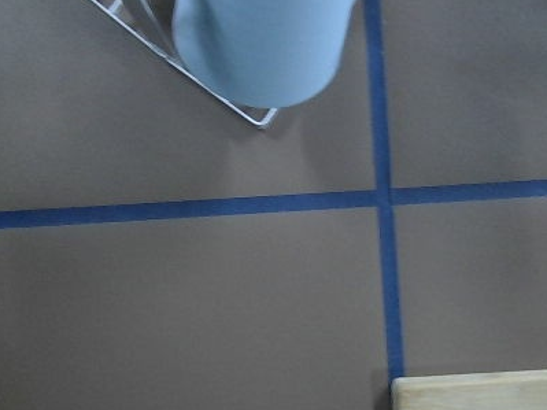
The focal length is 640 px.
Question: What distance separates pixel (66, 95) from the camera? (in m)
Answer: 0.373

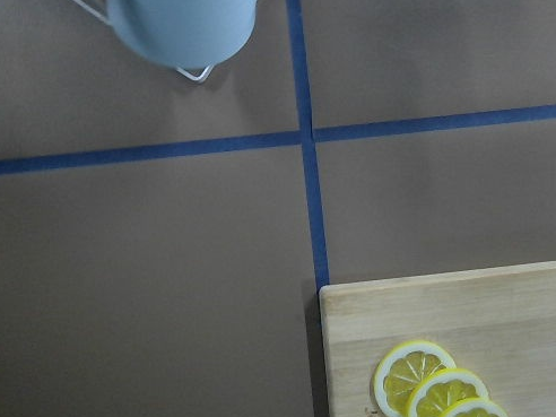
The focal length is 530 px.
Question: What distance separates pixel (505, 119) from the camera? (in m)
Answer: 0.366

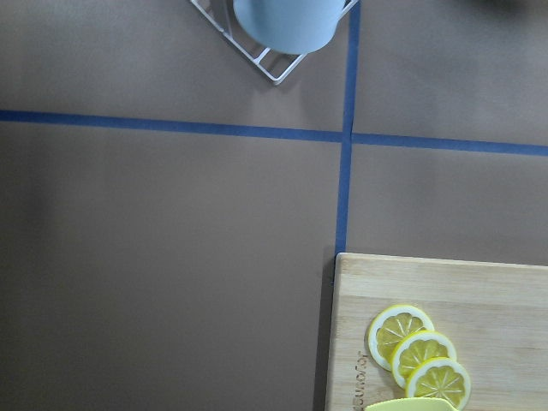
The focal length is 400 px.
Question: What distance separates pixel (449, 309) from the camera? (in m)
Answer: 0.351

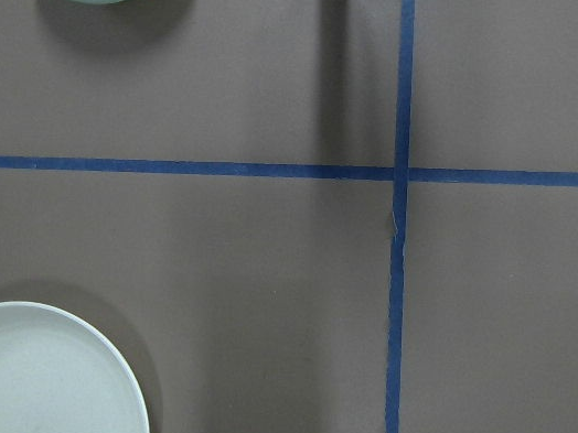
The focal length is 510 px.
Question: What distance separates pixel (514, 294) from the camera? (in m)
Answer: 0.360

